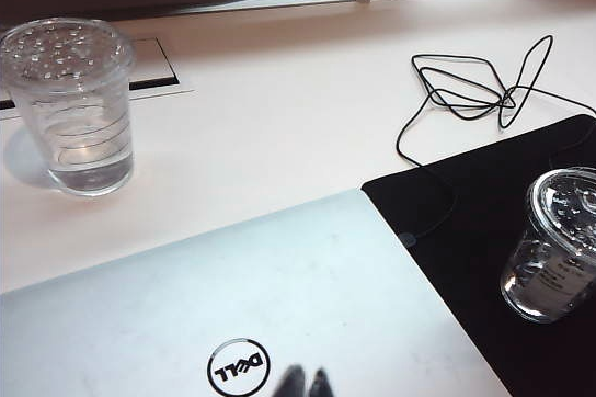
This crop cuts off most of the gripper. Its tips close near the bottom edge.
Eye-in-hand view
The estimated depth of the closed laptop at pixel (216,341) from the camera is 343mm.
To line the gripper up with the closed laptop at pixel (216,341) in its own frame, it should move 89mm to the left and 179mm down.
